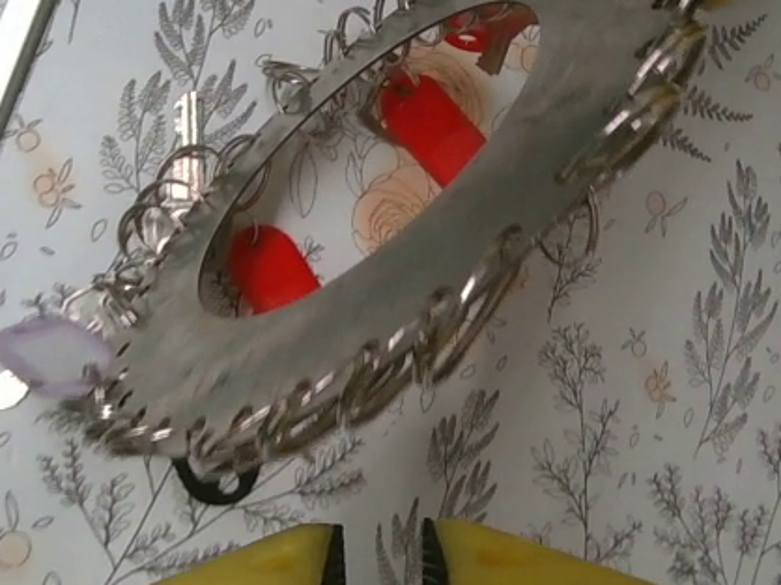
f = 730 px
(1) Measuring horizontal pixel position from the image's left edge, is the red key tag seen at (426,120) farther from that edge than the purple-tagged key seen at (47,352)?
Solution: Yes.
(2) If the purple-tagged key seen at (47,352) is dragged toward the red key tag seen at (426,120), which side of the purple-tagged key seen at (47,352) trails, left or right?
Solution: Left.
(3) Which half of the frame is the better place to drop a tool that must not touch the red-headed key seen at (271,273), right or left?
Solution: Right.
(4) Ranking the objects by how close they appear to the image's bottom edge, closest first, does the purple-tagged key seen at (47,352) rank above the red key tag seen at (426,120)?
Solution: Yes.
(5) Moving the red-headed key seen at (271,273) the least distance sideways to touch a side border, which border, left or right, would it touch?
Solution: Left.
